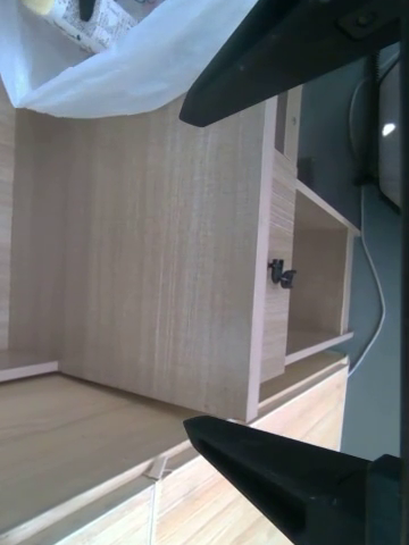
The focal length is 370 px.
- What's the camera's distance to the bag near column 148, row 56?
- Close to 38.9cm.
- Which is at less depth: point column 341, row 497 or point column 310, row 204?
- Pretty sure it's point column 341, row 497.
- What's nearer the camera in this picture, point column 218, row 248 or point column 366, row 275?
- It looks like point column 218, row 248 is nearer.
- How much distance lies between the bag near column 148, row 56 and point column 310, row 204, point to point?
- Just about 41.3cm.
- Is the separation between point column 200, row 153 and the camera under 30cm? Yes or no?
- No.
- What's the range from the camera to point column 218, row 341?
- I'd estimate 41.6cm.
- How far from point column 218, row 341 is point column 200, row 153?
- About 21.8cm apart.
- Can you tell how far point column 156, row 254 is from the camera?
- The depth is 47.8cm.
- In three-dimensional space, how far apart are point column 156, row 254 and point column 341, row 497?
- The distance is about 42.0cm.
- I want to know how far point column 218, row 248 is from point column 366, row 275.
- Just about 71.9cm.
